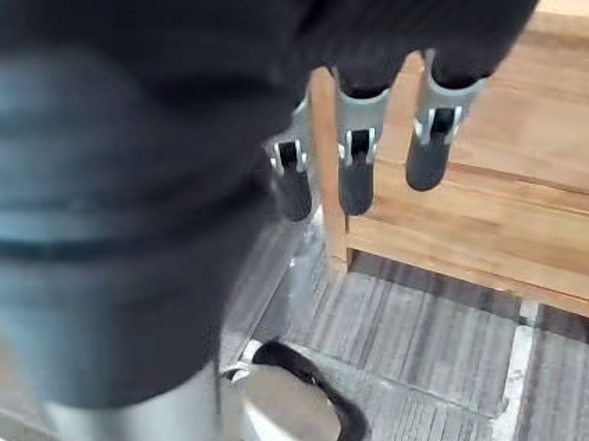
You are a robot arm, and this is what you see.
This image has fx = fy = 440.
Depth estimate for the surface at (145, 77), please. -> Depth: 2.2 inches.
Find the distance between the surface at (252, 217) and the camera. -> It's about 2.9 inches away.
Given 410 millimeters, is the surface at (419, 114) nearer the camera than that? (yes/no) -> yes
